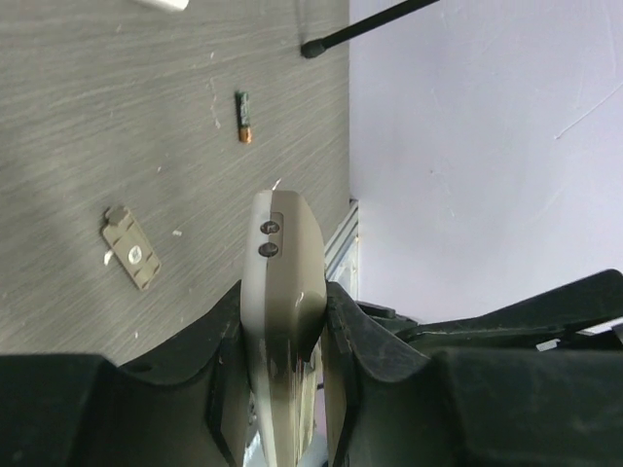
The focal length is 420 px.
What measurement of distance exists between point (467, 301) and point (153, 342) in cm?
66.2

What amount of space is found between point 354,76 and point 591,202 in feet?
1.356

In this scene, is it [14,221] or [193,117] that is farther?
[193,117]

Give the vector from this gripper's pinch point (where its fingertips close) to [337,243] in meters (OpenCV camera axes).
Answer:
(0.052, -0.002, 0.552)

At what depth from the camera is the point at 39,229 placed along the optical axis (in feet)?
0.662

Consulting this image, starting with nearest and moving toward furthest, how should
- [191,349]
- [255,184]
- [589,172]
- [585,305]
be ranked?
[191,349]
[585,305]
[255,184]
[589,172]

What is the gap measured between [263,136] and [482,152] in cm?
41.3

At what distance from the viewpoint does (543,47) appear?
0.584 meters

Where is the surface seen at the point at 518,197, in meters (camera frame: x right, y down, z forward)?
(0.332, -0.057, 0.691)

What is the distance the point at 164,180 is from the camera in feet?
0.929

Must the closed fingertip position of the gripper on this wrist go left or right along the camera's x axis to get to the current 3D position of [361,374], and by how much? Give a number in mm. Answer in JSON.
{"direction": "right", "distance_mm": 18}

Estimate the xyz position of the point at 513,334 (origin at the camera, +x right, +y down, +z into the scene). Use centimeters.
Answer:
(9.5, 4.8, 20.2)

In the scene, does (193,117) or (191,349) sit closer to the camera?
(191,349)

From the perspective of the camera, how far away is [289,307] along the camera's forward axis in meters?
0.100

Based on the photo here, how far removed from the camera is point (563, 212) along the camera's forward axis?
68.0 centimetres

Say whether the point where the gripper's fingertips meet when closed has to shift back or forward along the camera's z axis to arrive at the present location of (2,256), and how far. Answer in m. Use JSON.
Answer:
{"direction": "forward", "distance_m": 0.037}

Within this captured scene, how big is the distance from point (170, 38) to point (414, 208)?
0.564 meters

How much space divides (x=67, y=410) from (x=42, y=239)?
209 mm

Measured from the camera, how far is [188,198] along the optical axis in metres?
0.312

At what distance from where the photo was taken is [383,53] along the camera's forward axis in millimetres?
649

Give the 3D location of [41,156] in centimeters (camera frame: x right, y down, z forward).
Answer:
(-13.2, -3.8, 19.8)

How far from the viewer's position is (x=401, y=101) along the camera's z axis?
67.6cm

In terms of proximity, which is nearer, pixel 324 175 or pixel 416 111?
pixel 324 175

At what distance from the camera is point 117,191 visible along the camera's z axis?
0.807 feet

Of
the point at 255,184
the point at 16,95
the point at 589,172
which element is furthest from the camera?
the point at 589,172

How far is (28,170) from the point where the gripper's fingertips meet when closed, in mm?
140

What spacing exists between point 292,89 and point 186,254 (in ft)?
0.785
